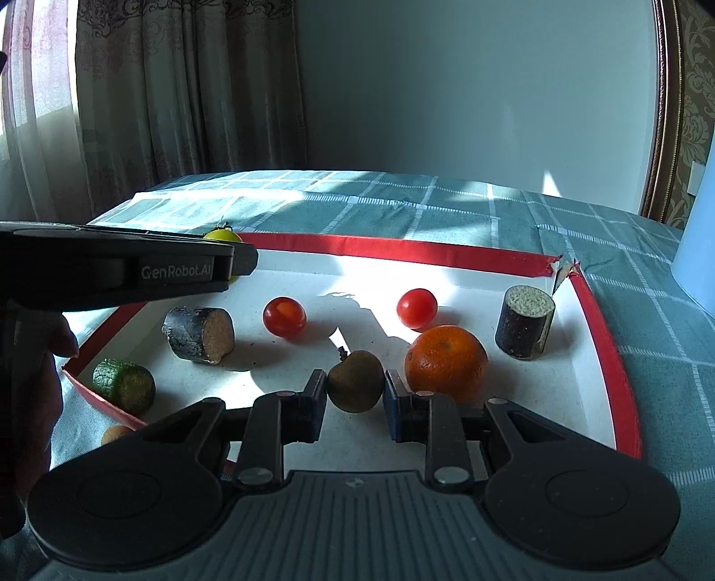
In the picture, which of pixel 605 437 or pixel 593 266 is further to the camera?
pixel 593 266

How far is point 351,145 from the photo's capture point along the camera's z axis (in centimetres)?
113.5

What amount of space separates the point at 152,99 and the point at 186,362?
88.4 cm

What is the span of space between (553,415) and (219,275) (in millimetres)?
182

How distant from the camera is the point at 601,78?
21.89 inches

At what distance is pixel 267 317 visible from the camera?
208 millimetres

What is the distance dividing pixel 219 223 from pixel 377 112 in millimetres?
858

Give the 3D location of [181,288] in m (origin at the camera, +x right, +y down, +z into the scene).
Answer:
(-0.059, -0.003, 0.104)

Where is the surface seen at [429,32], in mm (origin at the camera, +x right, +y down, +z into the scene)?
(231, -816, 767)

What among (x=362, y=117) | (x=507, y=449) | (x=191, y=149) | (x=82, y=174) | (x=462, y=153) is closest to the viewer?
(x=507, y=449)

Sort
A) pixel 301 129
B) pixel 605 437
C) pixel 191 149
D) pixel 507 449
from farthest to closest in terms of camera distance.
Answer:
pixel 301 129
pixel 191 149
pixel 605 437
pixel 507 449

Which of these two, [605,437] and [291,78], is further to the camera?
[291,78]

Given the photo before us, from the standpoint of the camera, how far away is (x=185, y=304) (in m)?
0.252

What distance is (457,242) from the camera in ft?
1.062

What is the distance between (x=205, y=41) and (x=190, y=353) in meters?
1.035

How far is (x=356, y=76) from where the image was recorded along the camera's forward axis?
3.200 feet

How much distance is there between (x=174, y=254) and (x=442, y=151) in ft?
3.414

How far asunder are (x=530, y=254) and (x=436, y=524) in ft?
0.767

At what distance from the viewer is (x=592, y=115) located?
633mm

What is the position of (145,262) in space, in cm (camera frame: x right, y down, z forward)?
(-6.2, -1.1, 8.5)

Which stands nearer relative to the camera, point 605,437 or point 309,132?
point 605,437

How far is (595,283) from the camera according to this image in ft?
0.837

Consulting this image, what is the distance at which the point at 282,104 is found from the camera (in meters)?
1.115
